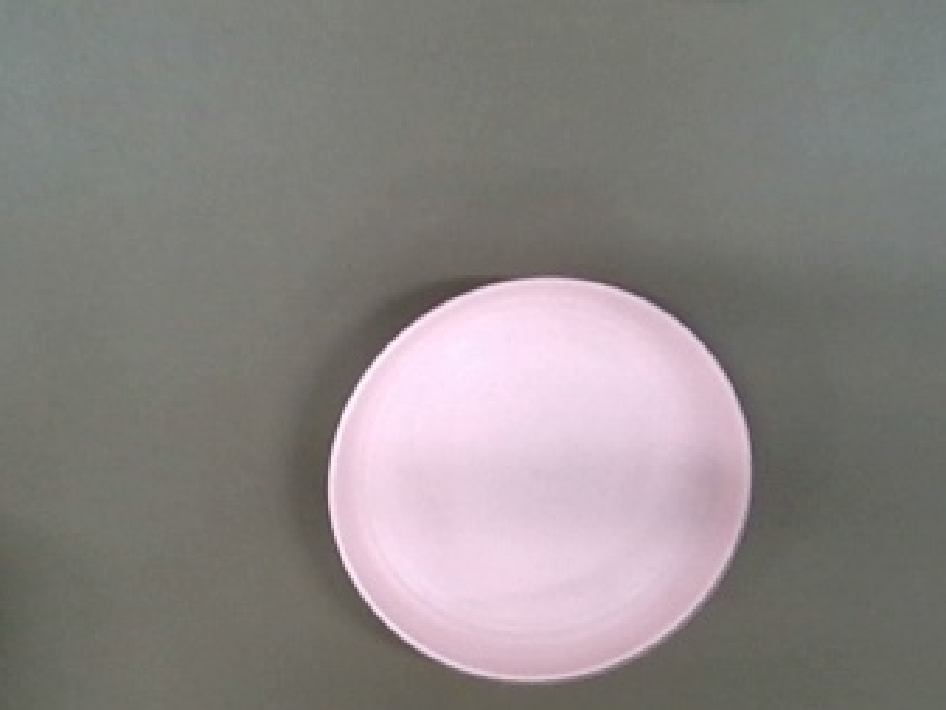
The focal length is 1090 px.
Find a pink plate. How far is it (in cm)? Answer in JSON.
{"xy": [540, 456], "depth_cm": 52.9}
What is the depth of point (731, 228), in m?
0.519
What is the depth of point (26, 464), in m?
0.509
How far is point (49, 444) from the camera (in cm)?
50.8
